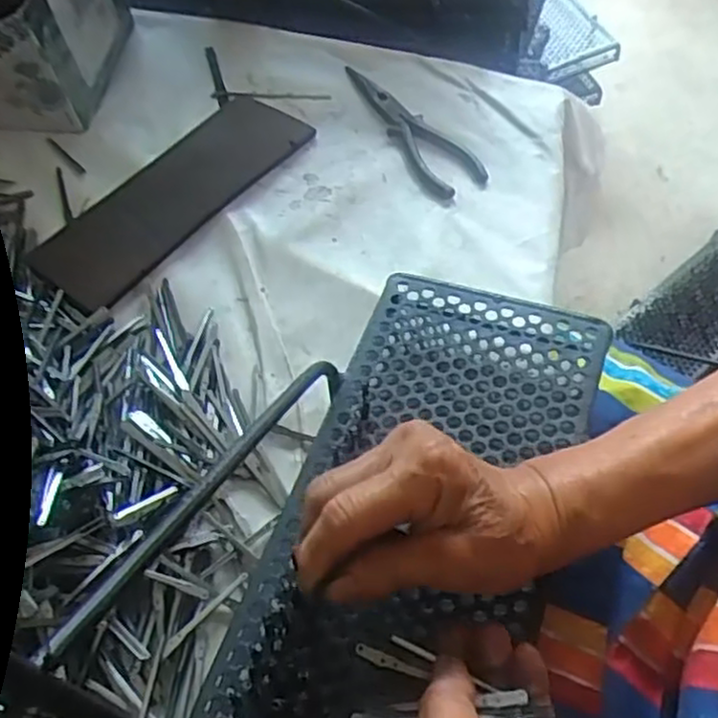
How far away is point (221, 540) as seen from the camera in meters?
0.45

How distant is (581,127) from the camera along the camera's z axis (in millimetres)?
753

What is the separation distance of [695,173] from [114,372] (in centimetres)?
130.0

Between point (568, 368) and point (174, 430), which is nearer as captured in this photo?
point (568, 368)

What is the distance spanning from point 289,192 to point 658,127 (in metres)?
1.17

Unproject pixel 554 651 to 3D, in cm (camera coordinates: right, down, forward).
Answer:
(12.0, 18.0, 44.4)

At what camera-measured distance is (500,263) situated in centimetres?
56.5

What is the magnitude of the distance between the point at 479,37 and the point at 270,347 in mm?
491

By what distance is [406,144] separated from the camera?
2.137 ft

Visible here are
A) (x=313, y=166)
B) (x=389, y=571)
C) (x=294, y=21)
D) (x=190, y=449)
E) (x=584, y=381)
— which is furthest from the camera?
(x=294, y=21)

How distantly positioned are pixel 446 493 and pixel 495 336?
18.3 cm

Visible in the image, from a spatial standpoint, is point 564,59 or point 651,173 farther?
point 651,173

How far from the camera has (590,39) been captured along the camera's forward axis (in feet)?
4.28

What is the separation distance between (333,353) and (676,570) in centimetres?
26.5

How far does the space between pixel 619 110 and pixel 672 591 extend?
135.9 cm

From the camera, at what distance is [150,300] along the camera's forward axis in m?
0.56

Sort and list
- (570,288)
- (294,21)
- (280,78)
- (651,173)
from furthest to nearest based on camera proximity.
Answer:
(651,173) > (570,288) > (294,21) > (280,78)

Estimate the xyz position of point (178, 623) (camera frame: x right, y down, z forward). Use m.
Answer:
(-0.104, 0.153, 0.416)

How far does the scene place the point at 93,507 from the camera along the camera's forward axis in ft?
1.41

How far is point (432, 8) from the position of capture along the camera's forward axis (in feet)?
2.54

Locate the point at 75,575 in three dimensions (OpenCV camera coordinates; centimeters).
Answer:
(-16.3, 12.4, 41.4)

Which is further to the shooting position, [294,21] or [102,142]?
[294,21]

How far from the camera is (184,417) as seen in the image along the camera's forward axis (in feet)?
1.61
